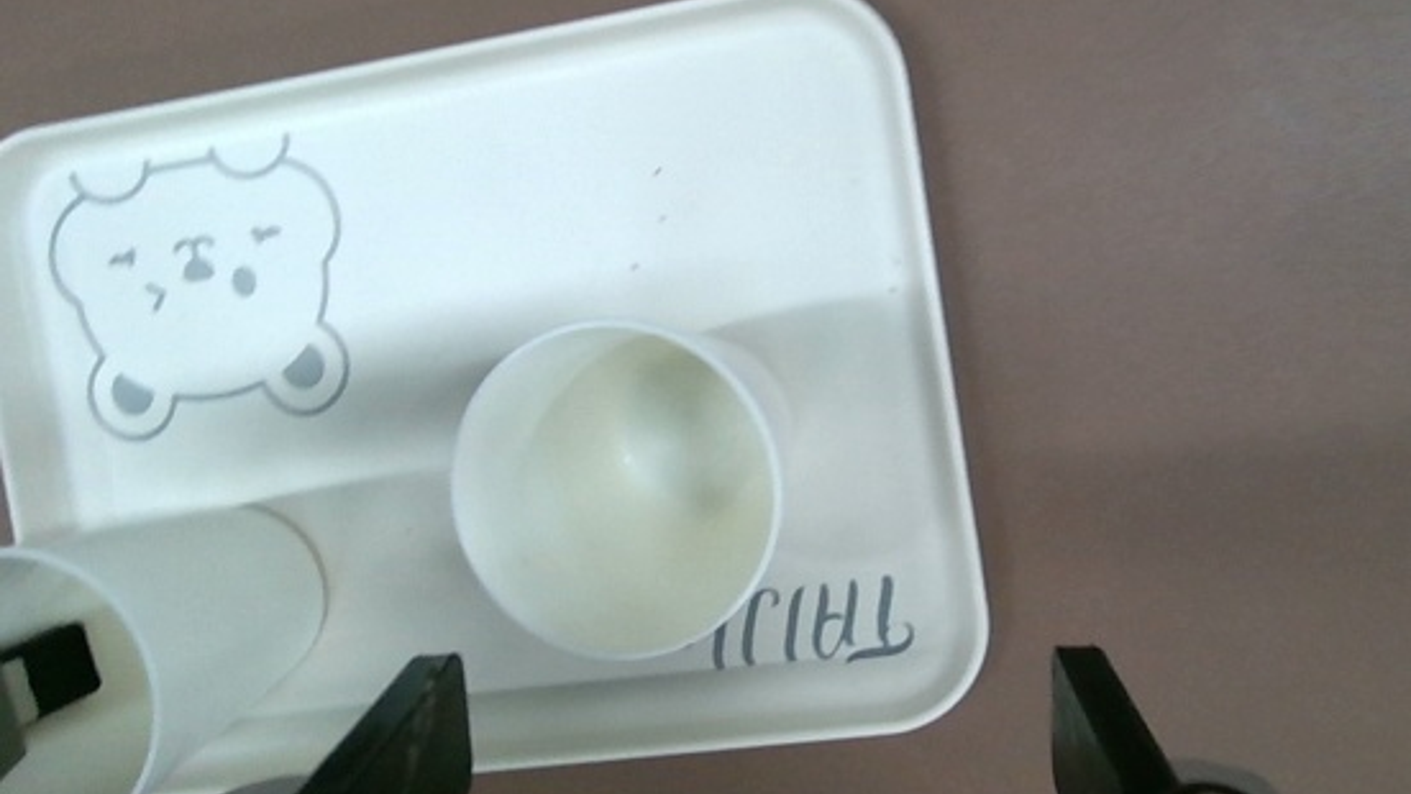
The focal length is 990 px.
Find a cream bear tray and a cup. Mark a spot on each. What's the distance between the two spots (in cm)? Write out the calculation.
Cream bear tray: pixel (265, 288), depth: about 31.8 cm
Cup: pixel (618, 493), depth: about 29.7 cm
Offset across the image: about 13.4 cm
Depth offset = 31.8 - 29.7 = 2.1 cm
Distance = sqrt(offset across the image^2 + depth offset^2) = sqrt(13.4^2 + 2.1^2) = 13.6 cm
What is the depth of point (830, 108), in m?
0.292
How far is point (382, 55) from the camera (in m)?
0.311
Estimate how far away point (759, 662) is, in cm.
30.4
